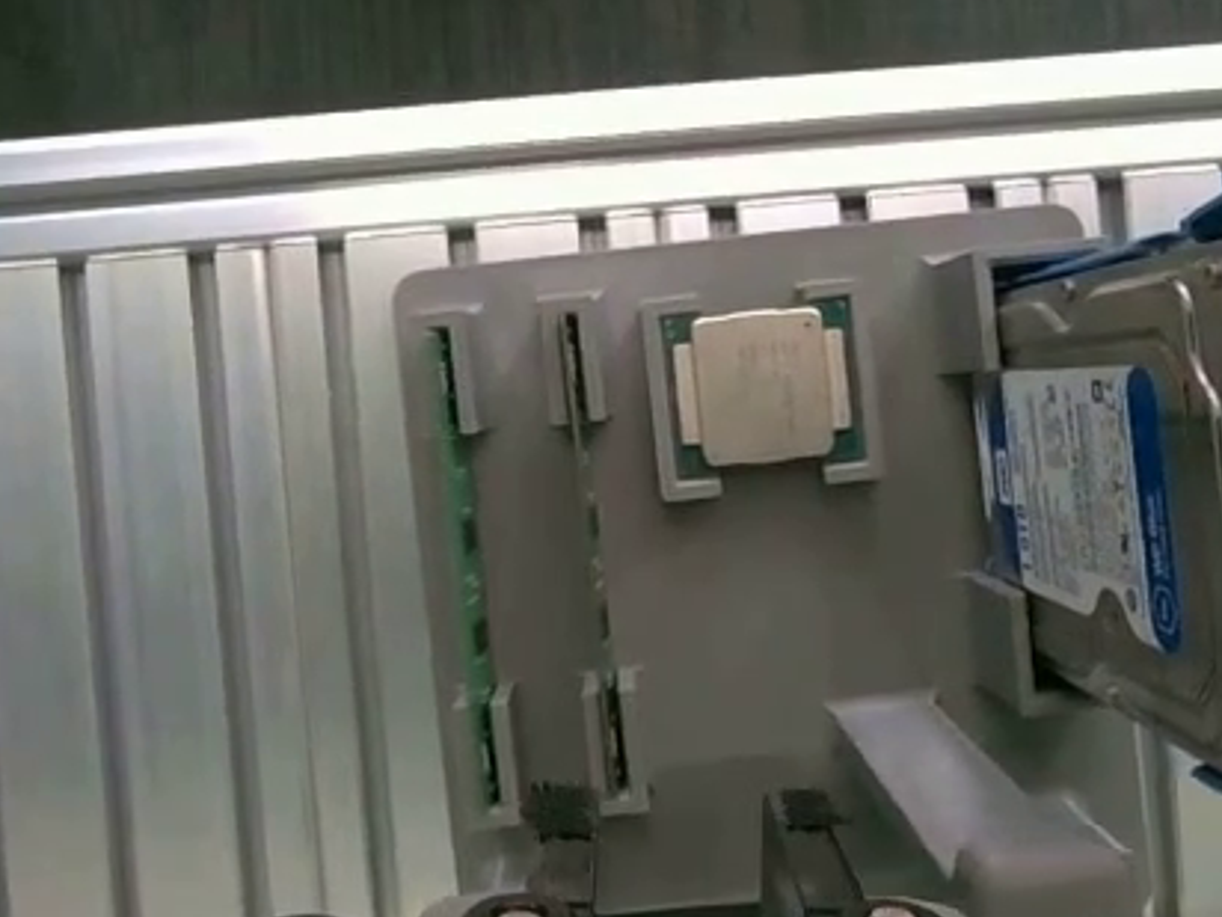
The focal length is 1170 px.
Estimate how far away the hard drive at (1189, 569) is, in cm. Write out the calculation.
Actual size ≈ 10.1 cm
Endpoints: (1173, 246), (1199, 758)
Size in pixels = √((1199 − 1173)² + (758 − 246)²) = 513 px
Distance from the camera = focal length × actual size ÷ size in pixels = 1170 × 10.1 ÷ 513 = 23.0 cm
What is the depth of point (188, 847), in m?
0.35
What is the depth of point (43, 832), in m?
0.35
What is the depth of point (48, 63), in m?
1.19
